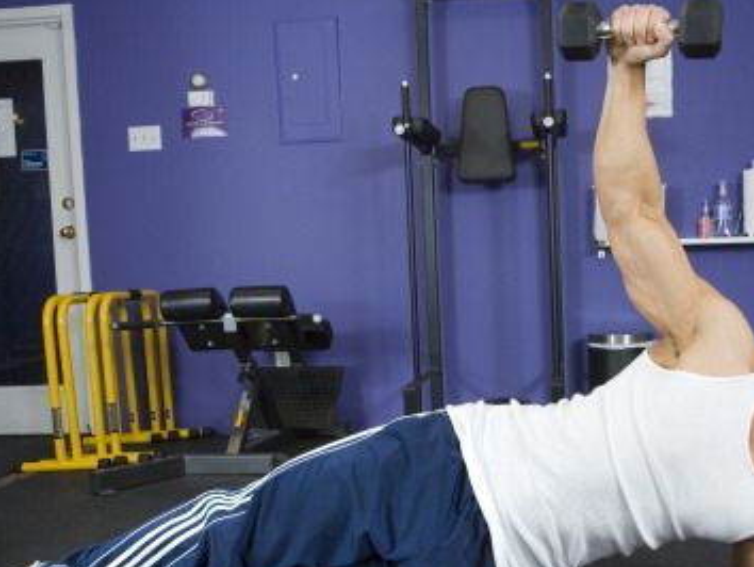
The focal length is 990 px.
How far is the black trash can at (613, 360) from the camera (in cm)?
407.8
